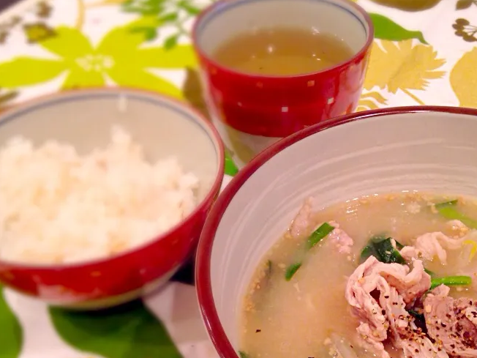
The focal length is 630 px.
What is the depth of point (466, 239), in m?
0.24
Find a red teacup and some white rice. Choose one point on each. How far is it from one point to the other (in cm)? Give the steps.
Red teacup: at (279, 95), depth ≈ 26.2 cm
White rice: at (80, 201), depth ≈ 28.0 cm
Gap across the image ≈ 9.8 cm
Depth gap = 28.0 - 26.2 = 1.8 cm
Straight-line distance = √(gap across the image² + depth gap²) = √(9.8² + 1.8²) = 10.0 cm
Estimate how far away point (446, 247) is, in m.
0.24
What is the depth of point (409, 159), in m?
0.25
